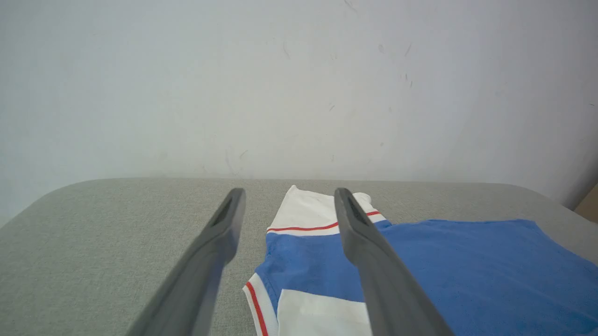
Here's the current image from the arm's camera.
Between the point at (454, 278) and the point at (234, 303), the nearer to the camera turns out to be the point at (234, 303).
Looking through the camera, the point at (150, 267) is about 9.4 inches away.
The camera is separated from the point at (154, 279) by 8.9 inches.
